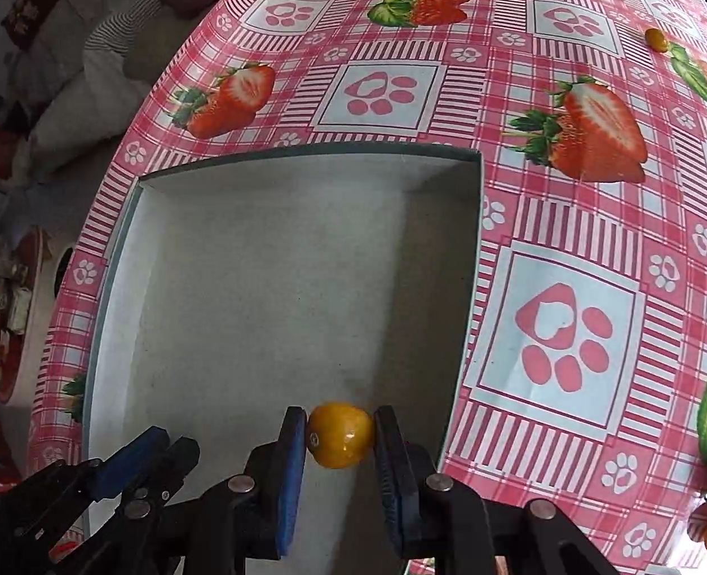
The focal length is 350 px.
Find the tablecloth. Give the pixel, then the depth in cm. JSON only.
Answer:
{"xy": [561, 312], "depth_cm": 12.8}

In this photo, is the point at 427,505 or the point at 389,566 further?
the point at 389,566

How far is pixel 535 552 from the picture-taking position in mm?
49

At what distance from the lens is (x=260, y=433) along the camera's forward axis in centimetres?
15.3

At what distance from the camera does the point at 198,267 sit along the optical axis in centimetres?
19.6

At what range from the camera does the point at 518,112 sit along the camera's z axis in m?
0.161

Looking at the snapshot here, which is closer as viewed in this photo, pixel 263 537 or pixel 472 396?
pixel 263 537

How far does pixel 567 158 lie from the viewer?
14.4 cm

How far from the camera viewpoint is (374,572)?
0.384 ft

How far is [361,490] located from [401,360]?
60mm

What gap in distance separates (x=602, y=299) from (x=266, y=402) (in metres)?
0.164

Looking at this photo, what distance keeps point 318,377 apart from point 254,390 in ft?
0.116

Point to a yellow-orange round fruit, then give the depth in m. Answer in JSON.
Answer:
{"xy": [341, 435], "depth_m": 0.103}

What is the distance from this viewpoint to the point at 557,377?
0.401ft

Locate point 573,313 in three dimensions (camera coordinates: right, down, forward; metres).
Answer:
(0.094, 0.008, 0.127)

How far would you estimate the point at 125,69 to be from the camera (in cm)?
69.7

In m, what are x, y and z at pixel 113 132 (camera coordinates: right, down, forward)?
(-1.026, -0.719, 1.144)

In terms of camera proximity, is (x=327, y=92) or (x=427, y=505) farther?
(x=327, y=92)

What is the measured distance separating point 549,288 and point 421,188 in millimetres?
72
